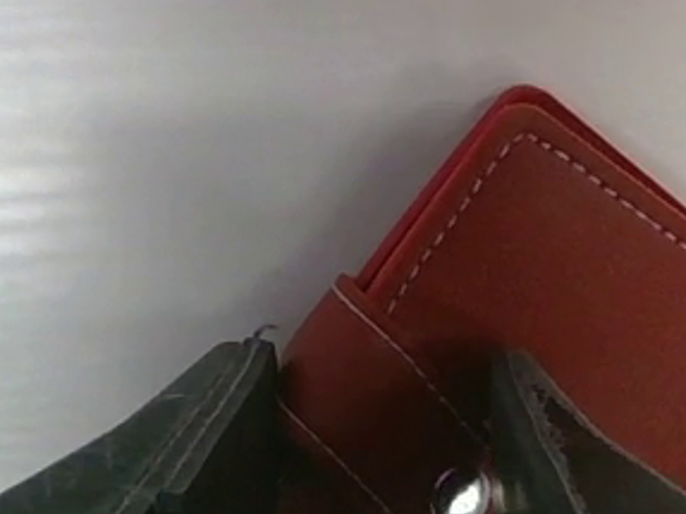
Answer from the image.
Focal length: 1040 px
the depth at the spot at (252, 323), in centimetres? Tell me briefly.
Answer: It's roughly 15.9 cm from the lens.
How far apart, point to point, are the spot at (598, 417) and the spot at (374, 70), in centimetres? Tell me briefly.
Answer: It's about 6.2 cm.
Q: distance between the spot at (34, 445) and the spot at (29, 491), in centimetres? Tell me briefly.
Answer: Around 7.3 cm.
How far away does the spot at (519, 233) sit from the point where this was shot, in centimetres? Tell me briefly.
Answer: Roughly 14.8 cm from the viewpoint.
Say how far the spot at (32, 376) is from the spot at (519, 233). (Unit: centimetres) Tell me briefly.
Answer: Around 7.5 cm, point to point.
How far does the spot at (598, 417) lie from the point of view of this shot, in centimetres? Tell me briefly.
Answer: 15.7 cm from the camera.
Please tell me the depth of the spot at (32, 376) as seen from the camera. (Unit: centimetres) Tell me briefly.
Answer: It's about 15.8 cm away.
closer to camera: the spot at (29, 491) or the spot at (34, 445)? Tell me briefly.
Answer: The spot at (29, 491) is nearer.
